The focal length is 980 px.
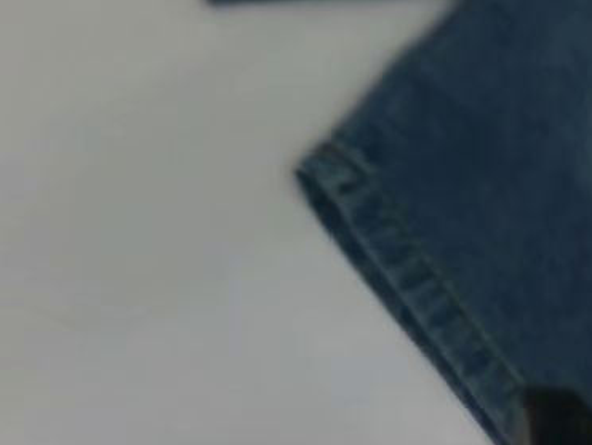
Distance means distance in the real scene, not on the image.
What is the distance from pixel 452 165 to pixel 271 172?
0.238 feet

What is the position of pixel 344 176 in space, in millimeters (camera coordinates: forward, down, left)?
(384, -18, -19)

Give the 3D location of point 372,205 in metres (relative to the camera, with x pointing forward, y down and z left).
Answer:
(0.383, -0.007, -0.030)

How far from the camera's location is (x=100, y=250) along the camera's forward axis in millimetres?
394

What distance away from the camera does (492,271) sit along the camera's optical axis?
1.220ft

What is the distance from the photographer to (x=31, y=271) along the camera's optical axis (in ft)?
1.294

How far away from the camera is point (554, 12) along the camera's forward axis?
38.5 centimetres

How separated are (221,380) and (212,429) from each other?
19 millimetres

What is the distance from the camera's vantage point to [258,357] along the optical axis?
37.8cm

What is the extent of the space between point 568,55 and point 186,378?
194 millimetres

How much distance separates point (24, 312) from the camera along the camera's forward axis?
0.391 m

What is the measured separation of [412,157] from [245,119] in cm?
7.1

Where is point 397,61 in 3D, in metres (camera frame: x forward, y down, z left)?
(0.392, -0.064, -0.041)

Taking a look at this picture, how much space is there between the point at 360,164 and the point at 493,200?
5.4 centimetres

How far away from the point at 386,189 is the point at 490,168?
0.135 ft

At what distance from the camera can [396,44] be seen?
40.4 cm

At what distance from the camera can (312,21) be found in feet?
1.345

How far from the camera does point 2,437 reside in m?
0.379
